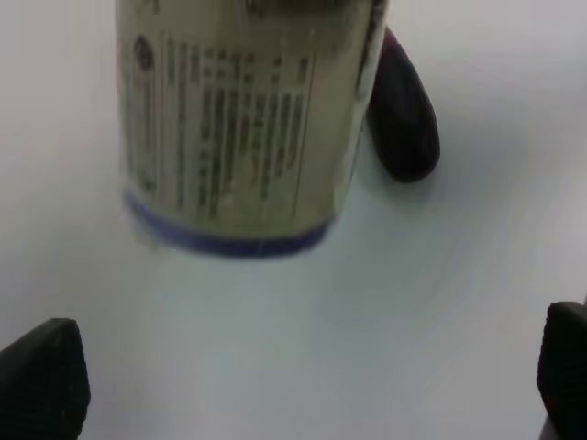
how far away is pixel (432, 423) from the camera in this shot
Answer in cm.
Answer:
35 cm
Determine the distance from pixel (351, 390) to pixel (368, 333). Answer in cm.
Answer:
4 cm
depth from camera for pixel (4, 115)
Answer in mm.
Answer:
438 mm
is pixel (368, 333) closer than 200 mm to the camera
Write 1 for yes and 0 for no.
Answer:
0
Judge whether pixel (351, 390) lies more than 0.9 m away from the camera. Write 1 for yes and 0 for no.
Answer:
0
